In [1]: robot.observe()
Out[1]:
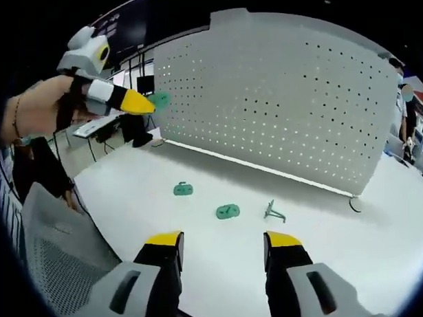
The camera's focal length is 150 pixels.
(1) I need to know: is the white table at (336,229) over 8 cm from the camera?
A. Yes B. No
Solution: A. Yes
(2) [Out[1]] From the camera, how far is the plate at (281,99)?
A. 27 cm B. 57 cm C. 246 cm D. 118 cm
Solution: A. 27 cm
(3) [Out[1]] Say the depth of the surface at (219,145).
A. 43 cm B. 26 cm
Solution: A. 43 cm
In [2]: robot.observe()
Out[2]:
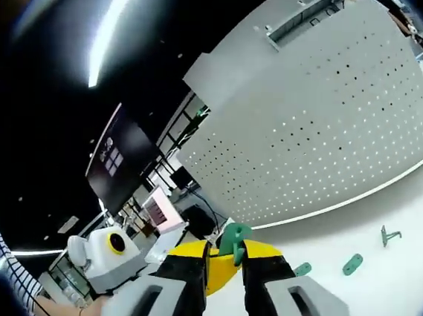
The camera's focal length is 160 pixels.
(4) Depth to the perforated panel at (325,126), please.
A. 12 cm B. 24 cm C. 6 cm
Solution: B. 24 cm
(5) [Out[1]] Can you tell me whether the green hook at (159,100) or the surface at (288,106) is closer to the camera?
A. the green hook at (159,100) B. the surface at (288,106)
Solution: A. the green hook at (159,100)
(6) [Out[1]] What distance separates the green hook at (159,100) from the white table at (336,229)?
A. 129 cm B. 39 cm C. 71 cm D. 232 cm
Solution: B. 39 cm
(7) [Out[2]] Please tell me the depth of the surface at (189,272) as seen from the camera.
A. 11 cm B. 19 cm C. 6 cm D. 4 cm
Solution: C. 6 cm
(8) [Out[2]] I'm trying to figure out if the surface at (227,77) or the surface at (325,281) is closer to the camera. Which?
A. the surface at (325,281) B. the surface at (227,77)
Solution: A. the surface at (325,281)
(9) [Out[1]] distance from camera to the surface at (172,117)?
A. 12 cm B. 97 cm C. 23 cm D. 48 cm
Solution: D. 48 cm
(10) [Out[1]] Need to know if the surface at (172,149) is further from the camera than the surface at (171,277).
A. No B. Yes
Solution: B. Yes
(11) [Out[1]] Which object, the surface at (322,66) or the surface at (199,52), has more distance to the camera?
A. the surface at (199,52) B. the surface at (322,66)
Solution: A. the surface at (199,52)
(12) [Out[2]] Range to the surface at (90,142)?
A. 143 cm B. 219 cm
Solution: B. 219 cm
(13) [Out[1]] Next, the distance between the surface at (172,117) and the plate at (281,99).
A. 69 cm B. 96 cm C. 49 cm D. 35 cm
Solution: D. 35 cm
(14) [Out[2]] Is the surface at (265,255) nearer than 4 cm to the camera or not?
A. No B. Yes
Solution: A. No
